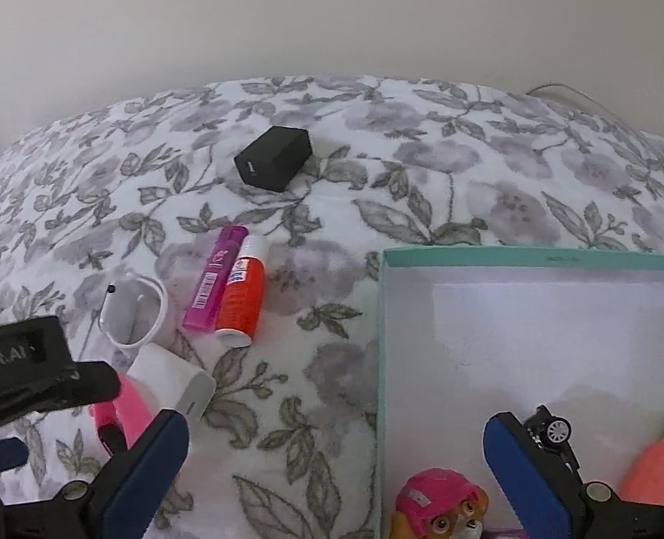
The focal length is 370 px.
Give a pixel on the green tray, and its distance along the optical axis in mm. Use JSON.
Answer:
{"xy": [535, 260], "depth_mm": 201}

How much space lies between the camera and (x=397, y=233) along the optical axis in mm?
252

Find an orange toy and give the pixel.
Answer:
[661, 475]

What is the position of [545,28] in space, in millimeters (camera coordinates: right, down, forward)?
(250, -295, 313)

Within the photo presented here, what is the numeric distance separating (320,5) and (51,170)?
437 millimetres

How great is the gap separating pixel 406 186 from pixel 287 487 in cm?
22.4

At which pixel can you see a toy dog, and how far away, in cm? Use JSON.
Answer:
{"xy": [452, 536], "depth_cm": 11.2}

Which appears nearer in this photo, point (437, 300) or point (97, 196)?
point (437, 300)

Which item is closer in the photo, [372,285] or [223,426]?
[223,426]

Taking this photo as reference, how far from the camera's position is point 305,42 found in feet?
1.359

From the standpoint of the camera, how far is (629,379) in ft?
0.540

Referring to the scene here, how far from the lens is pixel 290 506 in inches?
6.18

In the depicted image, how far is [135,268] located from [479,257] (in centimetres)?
25.2

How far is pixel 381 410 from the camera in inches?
6.07

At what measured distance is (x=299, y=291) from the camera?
23.3 centimetres

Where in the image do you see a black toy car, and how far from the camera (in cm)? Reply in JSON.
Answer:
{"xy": [553, 438], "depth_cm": 12.8}

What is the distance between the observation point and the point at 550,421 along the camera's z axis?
0.133 meters

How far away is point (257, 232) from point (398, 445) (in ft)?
0.580

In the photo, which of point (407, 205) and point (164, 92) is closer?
point (407, 205)

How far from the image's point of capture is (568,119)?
1.079 ft

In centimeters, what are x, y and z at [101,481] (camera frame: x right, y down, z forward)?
(-5.6, 4.9, 6.4)
